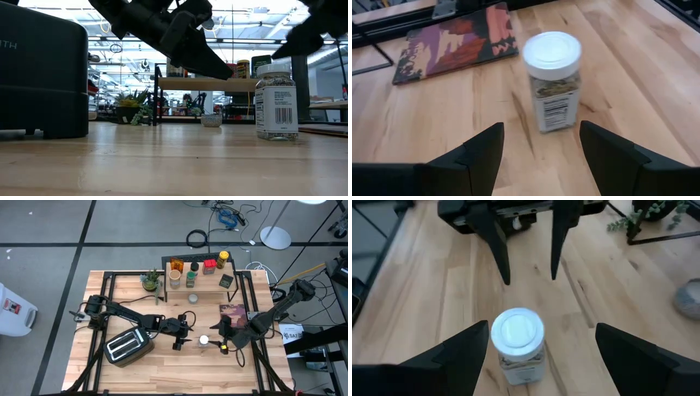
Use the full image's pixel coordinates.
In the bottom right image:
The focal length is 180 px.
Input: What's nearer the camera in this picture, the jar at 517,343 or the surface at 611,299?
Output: The jar at 517,343
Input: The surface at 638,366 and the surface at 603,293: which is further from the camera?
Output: The surface at 603,293
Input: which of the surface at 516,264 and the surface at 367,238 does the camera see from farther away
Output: The surface at 367,238
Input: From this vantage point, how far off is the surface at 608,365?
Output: 9.3 cm
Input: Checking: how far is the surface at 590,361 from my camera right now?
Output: 23.2 cm
